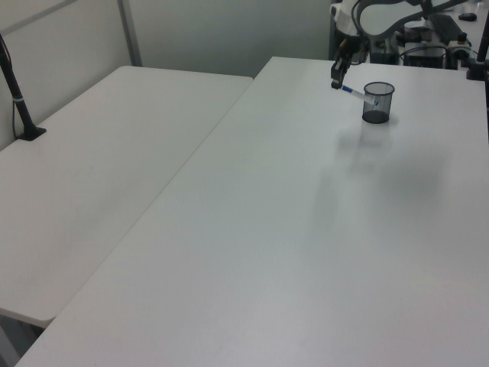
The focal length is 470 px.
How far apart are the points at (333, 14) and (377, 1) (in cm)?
22.7
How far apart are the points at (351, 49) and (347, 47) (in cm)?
1.2
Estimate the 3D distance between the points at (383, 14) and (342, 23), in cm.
17.6
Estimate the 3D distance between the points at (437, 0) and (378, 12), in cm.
11.9
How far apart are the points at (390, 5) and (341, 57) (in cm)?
25.1
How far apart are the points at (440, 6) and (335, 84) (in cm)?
40.3
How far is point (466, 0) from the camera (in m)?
0.917
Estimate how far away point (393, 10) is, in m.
0.986
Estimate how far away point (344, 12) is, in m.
1.141
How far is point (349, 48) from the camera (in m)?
1.203
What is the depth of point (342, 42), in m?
1.198
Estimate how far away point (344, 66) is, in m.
1.263
